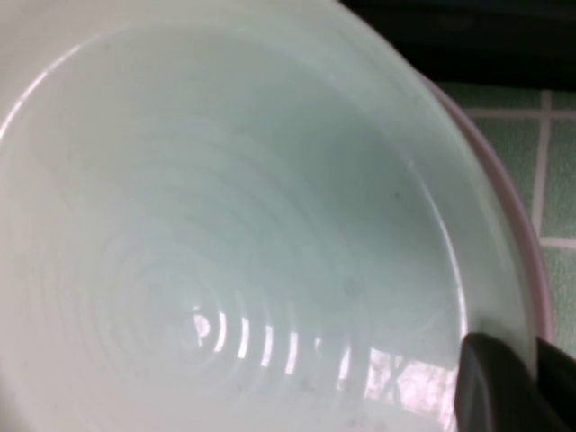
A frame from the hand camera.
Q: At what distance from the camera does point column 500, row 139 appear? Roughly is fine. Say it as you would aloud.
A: Eighteen centimetres
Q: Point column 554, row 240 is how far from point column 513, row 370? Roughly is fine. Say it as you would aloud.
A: Ten centimetres
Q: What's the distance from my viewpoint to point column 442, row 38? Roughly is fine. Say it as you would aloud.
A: Nineteen centimetres
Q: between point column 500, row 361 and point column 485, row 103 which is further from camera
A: Point column 485, row 103
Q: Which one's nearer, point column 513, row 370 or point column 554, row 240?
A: Point column 513, row 370
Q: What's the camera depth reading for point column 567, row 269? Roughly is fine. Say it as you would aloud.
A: Eighteen centimetres
